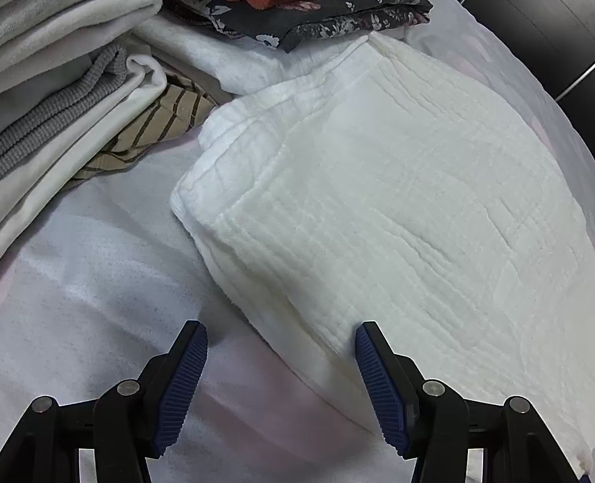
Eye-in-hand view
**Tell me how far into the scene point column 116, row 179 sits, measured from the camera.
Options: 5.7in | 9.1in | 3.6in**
5.7in

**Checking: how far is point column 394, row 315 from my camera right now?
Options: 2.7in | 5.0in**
5.0in

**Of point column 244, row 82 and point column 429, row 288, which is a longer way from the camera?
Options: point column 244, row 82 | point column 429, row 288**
point column 244, row 82

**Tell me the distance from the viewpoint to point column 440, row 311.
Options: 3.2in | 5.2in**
5.2in

